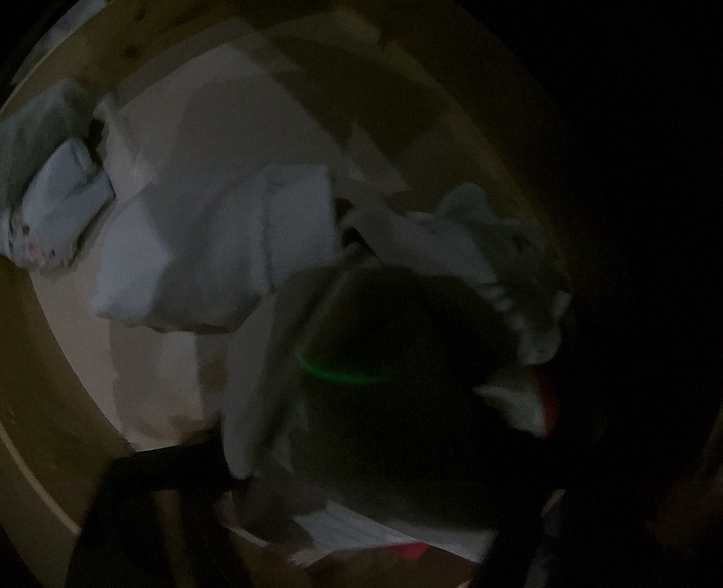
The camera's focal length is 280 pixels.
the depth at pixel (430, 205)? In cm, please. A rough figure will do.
15

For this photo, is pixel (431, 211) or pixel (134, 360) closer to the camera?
pixel (134, 360)

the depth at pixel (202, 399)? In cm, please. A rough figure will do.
12

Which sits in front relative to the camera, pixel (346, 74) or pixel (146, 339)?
pixel (146, 339)

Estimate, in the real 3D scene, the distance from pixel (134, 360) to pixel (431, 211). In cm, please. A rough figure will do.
18

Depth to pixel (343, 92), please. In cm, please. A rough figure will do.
13

